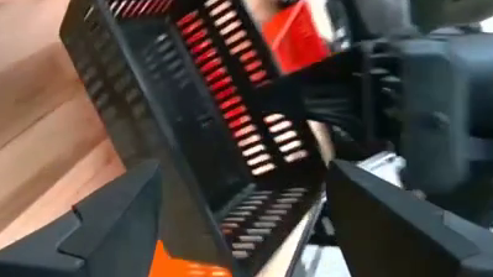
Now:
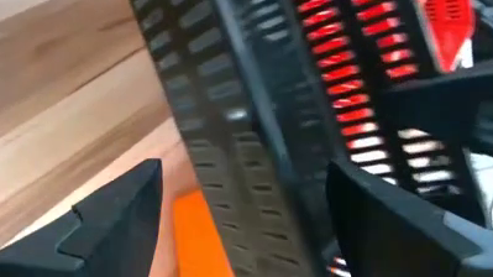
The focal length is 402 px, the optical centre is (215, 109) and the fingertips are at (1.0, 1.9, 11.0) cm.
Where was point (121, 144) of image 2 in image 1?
[43, 184]
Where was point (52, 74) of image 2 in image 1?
out of view
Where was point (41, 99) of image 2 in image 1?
out of view
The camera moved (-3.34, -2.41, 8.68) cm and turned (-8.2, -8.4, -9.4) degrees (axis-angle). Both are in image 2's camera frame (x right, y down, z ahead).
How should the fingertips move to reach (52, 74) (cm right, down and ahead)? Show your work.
Match in image 1: out of view, so can't triangulate
Depth ≈ 19.0 cm
Right of the camera = (x − centre x) × depth ÷ focal length = (52 − 215) × 19.0 ÷ 402 = -7.7 cm
Down from the camera = (y − centre y) × depth ÷ focal length = (74 − 109) × 19.0 ÷ 402 = -1.7 cm
Offset = (right, down, depth) − fingertips = (-7.7, -1.7, 19.0) − (1.0, 1.9, 11.0) = (-8.7, -3.6, 8.0) cm
Would closing now pinch that exact spot? no
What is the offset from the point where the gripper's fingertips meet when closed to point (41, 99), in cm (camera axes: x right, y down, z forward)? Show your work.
Match in image 1: out of view, so can't triangulate
Depth ≈ 18.7 cm
Right of the camera = (x − centre x) × depth ÷ focal length = (41 − 215) × 18.7 ÷ 402 = -8.1 cm
Down from the camera = (y − centre y) × depth ÷ focal length = (99 − 109) × 18.7 ÷ 402 = -0.5 cm
Offset = (right, down, depth) − fingertips = (-8.1, -0.5, 18.7) − (1.0, 1.9, 11.0) = (-9.1, -2.4, 7.7) cm
Would closing now pinch that exact spot? no
